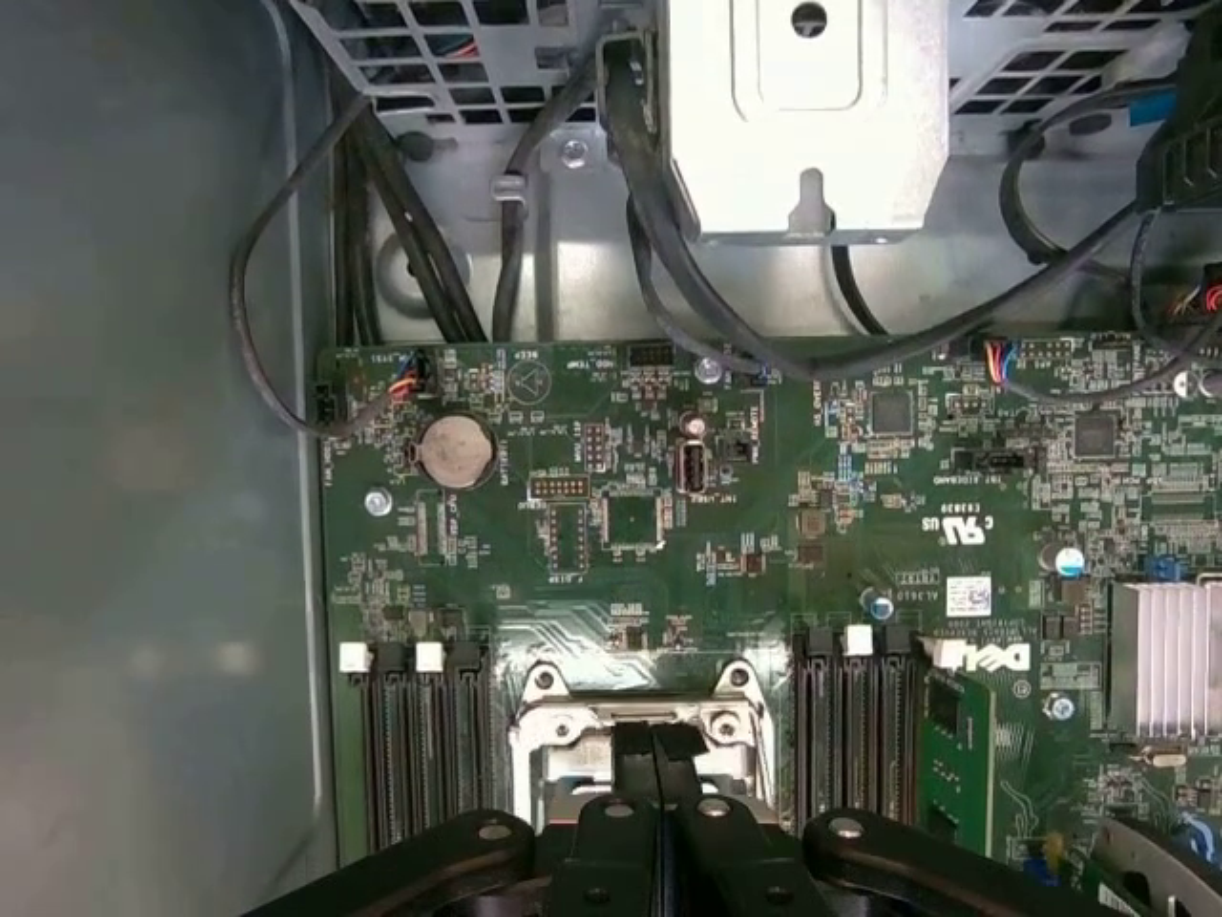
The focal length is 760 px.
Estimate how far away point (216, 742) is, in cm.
16.2
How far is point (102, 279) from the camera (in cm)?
12.9
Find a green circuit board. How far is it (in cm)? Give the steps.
Location: (663, 520)
Edge pixels: (327, 599), (1108, 606)
Apparent size = √((1108 − 327)² + (606 − 599)²) = 781 px
Actual size ≈ 22.5 cm
Depth = focal length × actual size / apparent size = 760 × 22.5 / 781 = 21.9 cm
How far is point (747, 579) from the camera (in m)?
0.217
